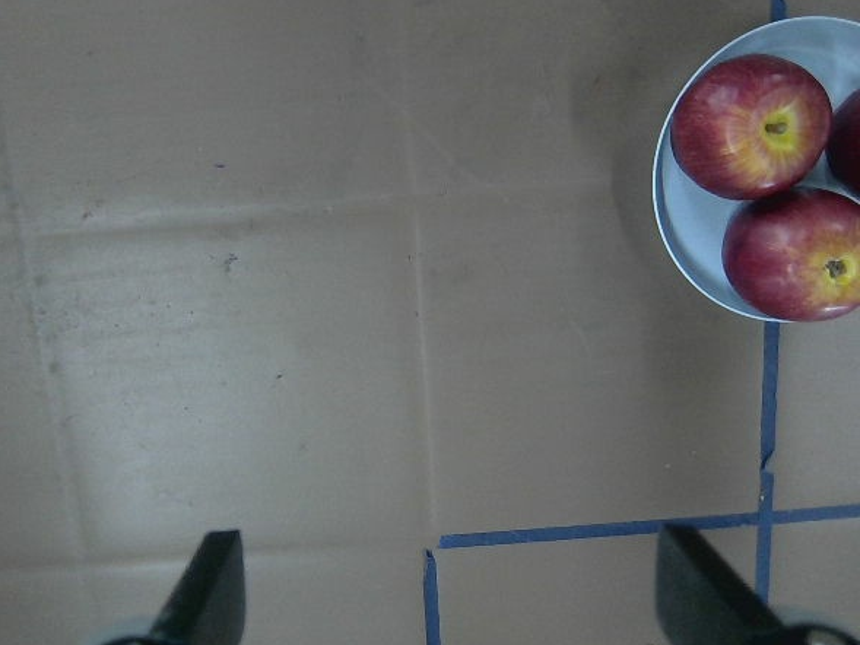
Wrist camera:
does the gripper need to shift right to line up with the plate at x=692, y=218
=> yep
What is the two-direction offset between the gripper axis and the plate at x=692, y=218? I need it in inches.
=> 6.7 right / 3.2 up
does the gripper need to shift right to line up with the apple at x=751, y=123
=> yep
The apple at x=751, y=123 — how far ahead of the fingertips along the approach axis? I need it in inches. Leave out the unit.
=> 8.2
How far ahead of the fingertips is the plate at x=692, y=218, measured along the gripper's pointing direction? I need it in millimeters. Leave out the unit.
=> 273
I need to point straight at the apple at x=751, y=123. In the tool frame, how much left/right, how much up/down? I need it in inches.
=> 6.8 right / 5.1 up
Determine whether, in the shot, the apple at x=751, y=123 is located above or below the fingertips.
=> above
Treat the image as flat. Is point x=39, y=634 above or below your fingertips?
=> below
